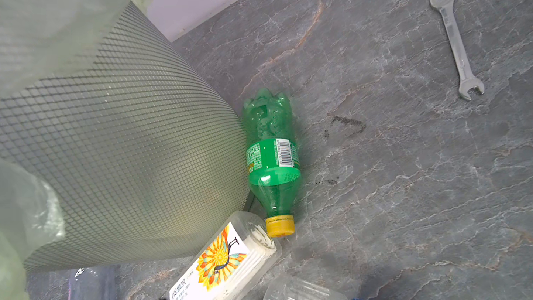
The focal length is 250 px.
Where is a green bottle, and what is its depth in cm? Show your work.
Position in the image: (271, 153)
Opposite edges: (263, 88), (281, 236)
Size in pixels = sqrt((281 - 263)**2 + (236 - 88)**2) = 149 px
Real size ~ 16.8 cm
Depth = focal length * real size / size in pixels = 250 * 16.8 / 149 = 28.2 cm
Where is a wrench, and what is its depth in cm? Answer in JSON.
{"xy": [470, 82], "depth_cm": 25.5}
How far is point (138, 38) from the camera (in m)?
0.178
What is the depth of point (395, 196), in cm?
26.1
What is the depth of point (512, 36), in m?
0.254
